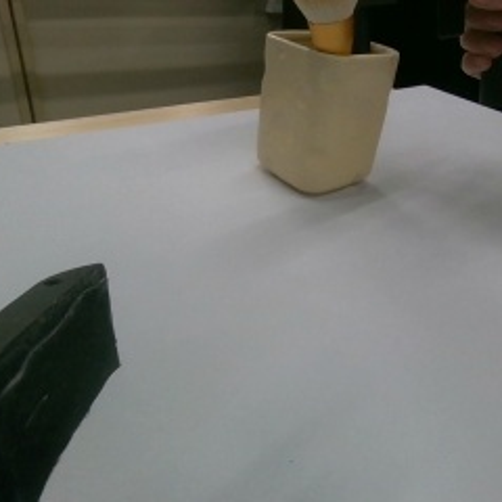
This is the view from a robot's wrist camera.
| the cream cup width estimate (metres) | 0.095 |
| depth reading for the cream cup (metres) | 0.319 |
